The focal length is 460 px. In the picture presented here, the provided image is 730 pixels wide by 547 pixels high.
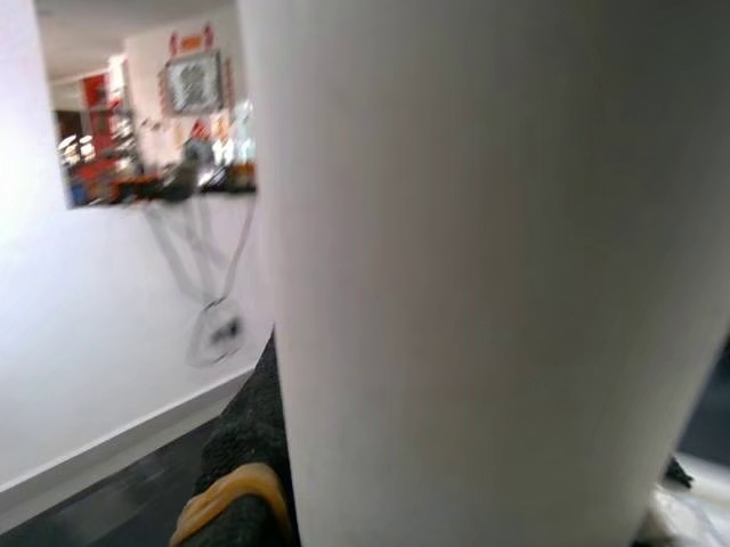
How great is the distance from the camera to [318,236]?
0.056 metres

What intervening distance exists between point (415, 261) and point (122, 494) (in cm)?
46.1

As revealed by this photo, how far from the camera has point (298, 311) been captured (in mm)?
62

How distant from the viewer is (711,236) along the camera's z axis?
0.051 metres

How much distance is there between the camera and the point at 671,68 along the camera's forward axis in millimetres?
44

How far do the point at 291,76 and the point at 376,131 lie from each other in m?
0.012

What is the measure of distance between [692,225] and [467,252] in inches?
0.96

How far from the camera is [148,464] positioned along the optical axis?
43.9 centimetres

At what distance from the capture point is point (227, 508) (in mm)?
63

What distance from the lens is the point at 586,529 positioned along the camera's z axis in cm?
6.3

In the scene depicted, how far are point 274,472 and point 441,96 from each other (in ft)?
0.187

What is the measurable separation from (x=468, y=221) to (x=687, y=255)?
2.5 centimetres

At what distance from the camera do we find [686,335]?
55 millimetres

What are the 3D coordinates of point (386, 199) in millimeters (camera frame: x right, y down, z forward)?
(2, -8, 52)

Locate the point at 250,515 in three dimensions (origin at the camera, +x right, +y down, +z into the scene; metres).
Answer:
(-0.016, 0.033, 0.063)

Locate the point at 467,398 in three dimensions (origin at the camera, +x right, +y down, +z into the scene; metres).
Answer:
(0.012, 0.015, 0.056)

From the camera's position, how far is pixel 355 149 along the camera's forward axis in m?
0.052
